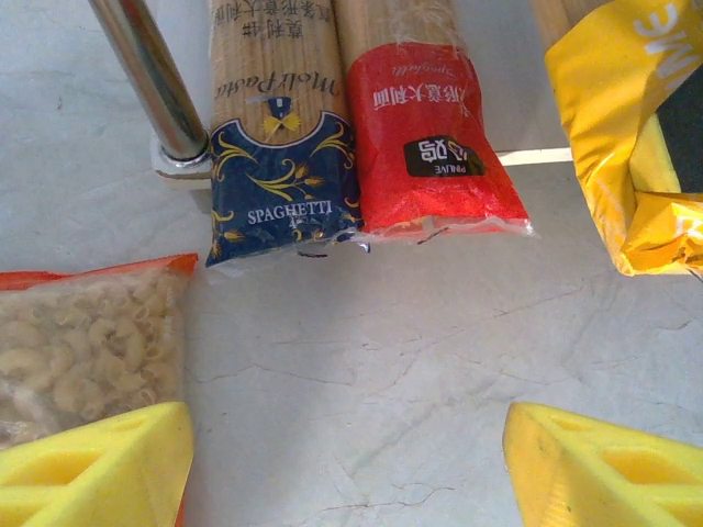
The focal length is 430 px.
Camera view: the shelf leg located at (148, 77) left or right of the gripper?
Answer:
left
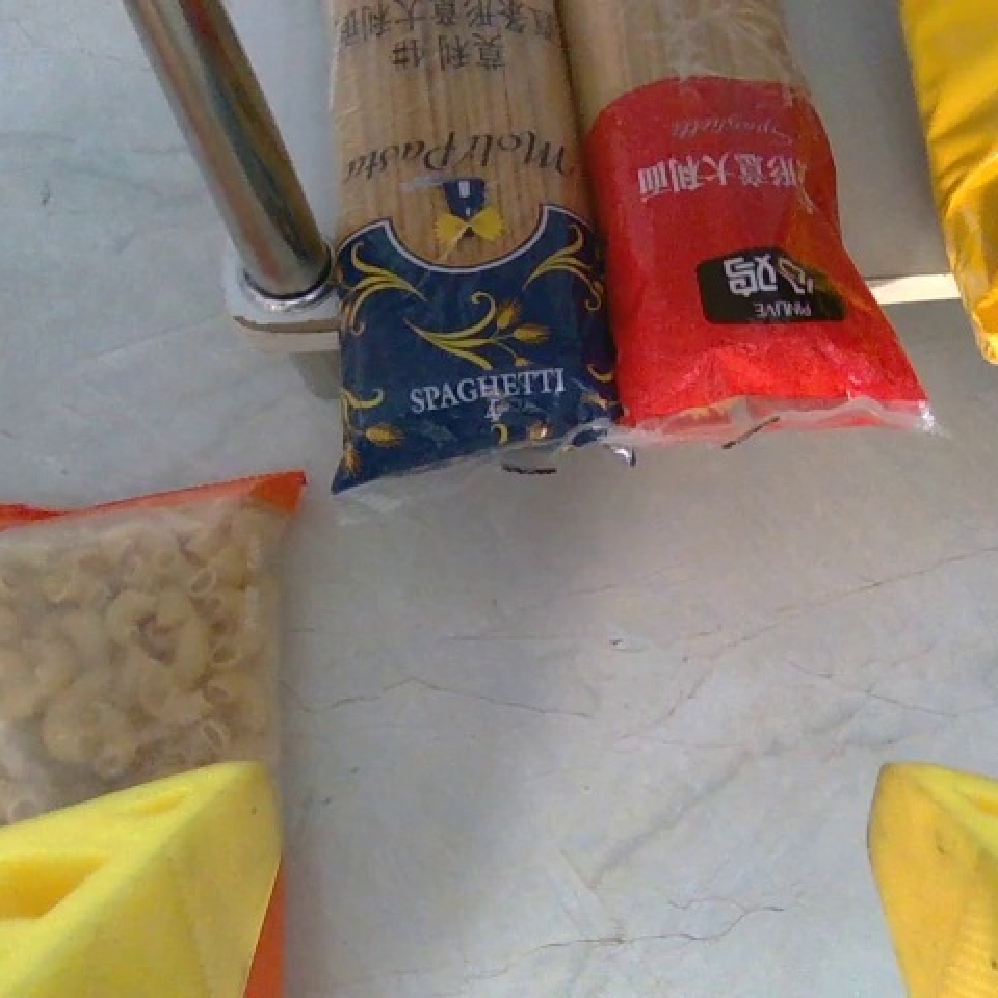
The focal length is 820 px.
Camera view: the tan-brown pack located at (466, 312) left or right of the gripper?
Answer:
left
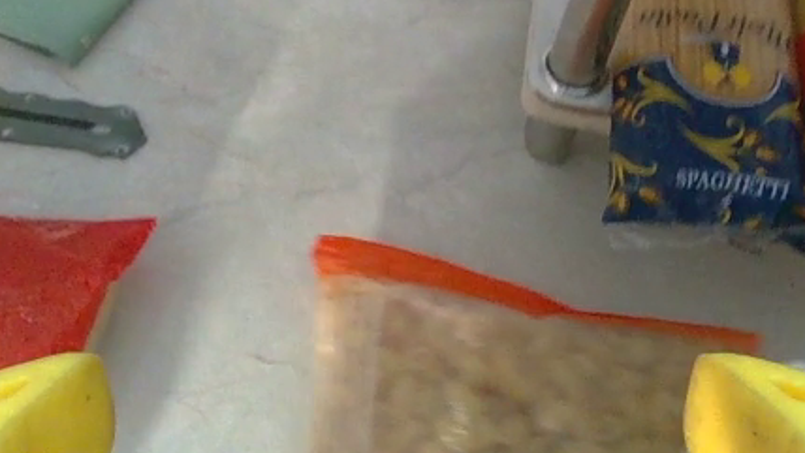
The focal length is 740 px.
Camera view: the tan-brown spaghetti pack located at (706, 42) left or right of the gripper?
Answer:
right
